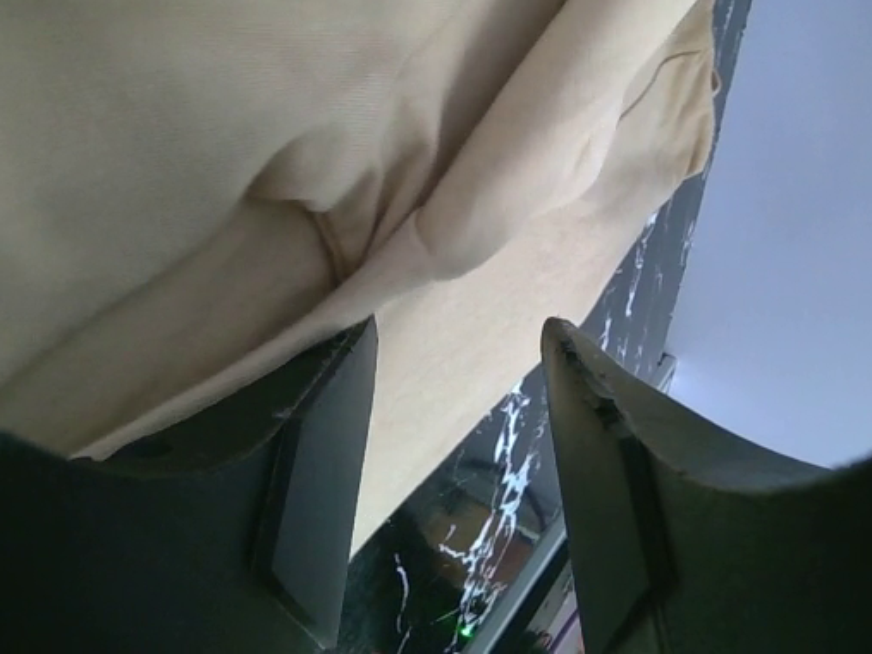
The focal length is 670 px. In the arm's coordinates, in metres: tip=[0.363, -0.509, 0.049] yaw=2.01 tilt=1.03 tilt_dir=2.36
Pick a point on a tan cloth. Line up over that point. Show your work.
Tan cloth: at (264, 90)
Spot straight below the gripper: (393, 306)
Offset right in the image ~ -0.026 m
Offset up in the image ~ 0.058 m
Image right, in the arm's axes = (cos(yaw), sin(yaw)) = (cos(2.01), sin(2.01)) = (-0.425, 0.905)
Image up, in the arm's axes = (-sin(yaw), cos(yaw)) = (-0.905, -0.425)
Move = offset right * image right + offset up * image up = -0.026 * (-0.425, 0.905) + 0.058 * (-0.905, -0.425) = (-0.041, -0.048) m
Goal = tip + move = (0.363, -0.509) + (-0.041, -0.048) = (0.322, -0.557) m
Distance to move = sqrt((-0.041)**2 + (-0.048)**2) = 0.063 m
Lined up already (within 0.02 m)? 0.063 >= 0.02, so no
